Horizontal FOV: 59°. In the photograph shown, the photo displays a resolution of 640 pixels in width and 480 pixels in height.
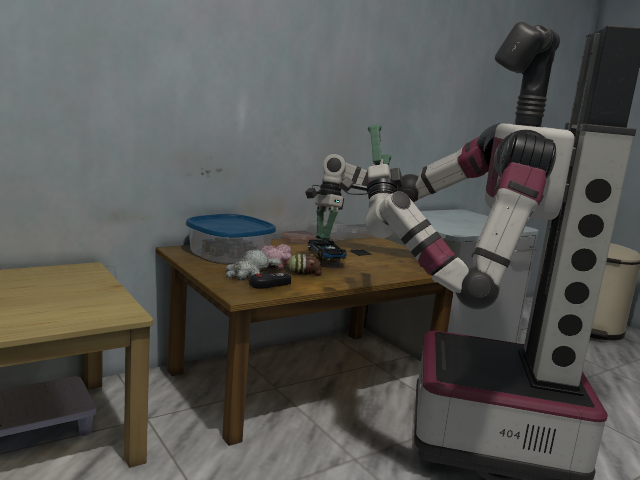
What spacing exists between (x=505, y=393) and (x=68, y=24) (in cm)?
141.3

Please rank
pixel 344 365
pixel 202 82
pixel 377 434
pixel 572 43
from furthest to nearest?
pixel 572 43
pixel 344 365
pixel 202 82
pixel 377 434

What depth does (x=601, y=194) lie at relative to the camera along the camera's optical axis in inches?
50.20

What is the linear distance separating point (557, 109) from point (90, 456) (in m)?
2.39

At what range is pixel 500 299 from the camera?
82.71 inches

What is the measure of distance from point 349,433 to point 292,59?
1151 millimetres

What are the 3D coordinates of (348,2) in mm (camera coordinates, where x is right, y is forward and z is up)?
(95, 1889, 788)

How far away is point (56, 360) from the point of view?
1.64 meters

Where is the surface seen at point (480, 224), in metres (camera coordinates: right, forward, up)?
(0.603, 2.139, 0.058)

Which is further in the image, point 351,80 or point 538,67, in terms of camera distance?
point 351,80

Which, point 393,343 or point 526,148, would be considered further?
point 393,343

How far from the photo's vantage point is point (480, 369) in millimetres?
1463

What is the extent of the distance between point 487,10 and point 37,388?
6.752 ft

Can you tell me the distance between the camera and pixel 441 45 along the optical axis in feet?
7.10

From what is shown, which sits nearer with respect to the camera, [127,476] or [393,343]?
[127,476]

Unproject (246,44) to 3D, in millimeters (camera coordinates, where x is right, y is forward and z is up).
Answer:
(-223, 1725, 592)

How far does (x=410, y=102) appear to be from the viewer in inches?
84.56

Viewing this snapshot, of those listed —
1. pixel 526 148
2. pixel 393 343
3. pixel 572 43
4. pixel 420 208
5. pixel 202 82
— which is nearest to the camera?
pixel 526 148

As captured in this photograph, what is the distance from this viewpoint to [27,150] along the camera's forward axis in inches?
57.55

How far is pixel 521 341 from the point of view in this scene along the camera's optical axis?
2.32 m

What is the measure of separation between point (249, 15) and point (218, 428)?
1.19 meters

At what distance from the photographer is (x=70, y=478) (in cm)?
127.8

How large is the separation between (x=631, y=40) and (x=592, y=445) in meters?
0.90
